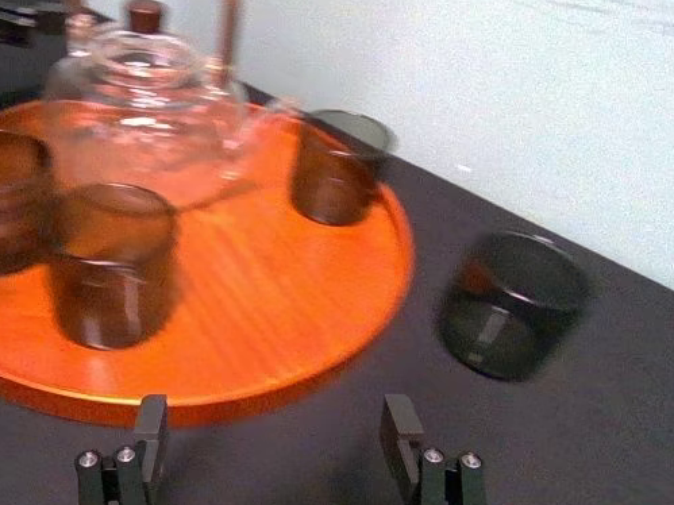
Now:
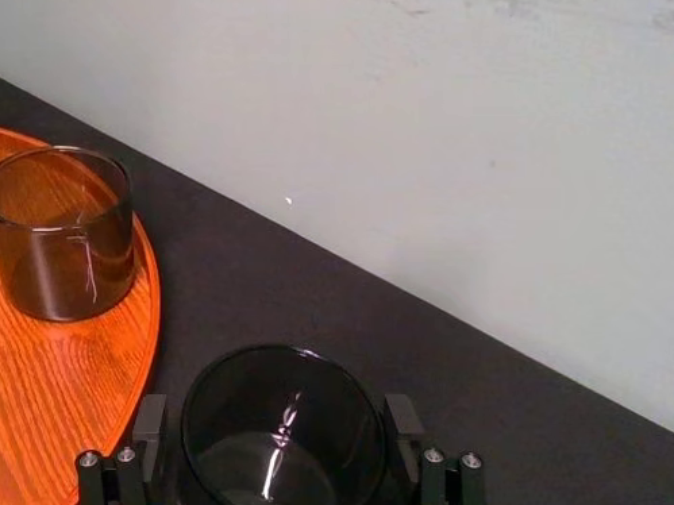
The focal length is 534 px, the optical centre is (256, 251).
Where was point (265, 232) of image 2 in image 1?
[445, 189]
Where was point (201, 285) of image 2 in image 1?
[411, 217]
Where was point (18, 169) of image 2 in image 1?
[307, 123]
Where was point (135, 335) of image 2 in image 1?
[380, 239]
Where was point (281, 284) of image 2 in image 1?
[465, 221]
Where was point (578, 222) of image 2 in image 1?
out of view
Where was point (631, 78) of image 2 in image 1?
out of view
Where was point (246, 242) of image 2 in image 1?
[433, 194]
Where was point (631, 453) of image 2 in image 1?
out of view
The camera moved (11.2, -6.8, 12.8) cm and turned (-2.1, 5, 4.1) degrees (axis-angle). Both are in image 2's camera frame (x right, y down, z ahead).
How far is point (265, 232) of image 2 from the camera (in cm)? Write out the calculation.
In image 1: (445, 189)
Lens distortion: small
Without the rotation = (445, 189) rotated by (2.1, -5, -4.1) degrees = (389, 159)
Shift in x = 389 - 265 = 124 px
Pixels from centre = 389 - 256 = 133 px
Depth = (focal length * move right - pixels from centre * move ahead) / shift = (534 * 11.2 - 133 * 12.8) / 124 = (5980.8 - 1702.4) / 124 = 4278.4 / 124 = 34.5 cm
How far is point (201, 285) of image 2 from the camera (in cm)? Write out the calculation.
In image 1: (411, 217)
Lens distortion: small
Without the rotation = (411, 217) rotated by (2.1, -5, -4.1) degrees = (359, 189)
Shift in x = 359 - 201 = 158 px
Pixels from centre = 359 - 256 = 103 px
Depth = (focal length * move right - pixels from centre * move ahead) / shift = (534 * 11.2 - 103 * 12.8) / 158 = (5980.8 - 1318.4) / 158 = 4662.4 / 158 = 29.5 cm
